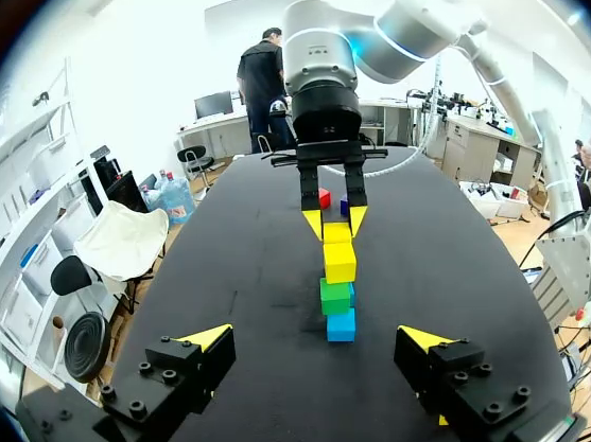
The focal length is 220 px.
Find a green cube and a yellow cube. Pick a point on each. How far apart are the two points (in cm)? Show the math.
Green cube: pixel (335, 296), depth ≈ 22.4 cm
Yellow cube: pixel (340, 255), depth ≈ 22.7 cm
Offset in the image plane ≈ 4.1 cm
Depth offset = 22.7 − 22.4 = 0.3 cm
Straight-line distance = √(offset in the image plane² + depth offset²) = √(4.1² + 0.3²) = 4.1 cm
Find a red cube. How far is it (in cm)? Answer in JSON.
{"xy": [326, 197], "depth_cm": 44.1}
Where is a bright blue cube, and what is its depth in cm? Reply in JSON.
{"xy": [340, 324], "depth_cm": 23.0}
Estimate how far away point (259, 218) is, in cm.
44.7
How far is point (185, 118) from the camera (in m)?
2.339
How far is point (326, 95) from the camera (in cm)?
16.8
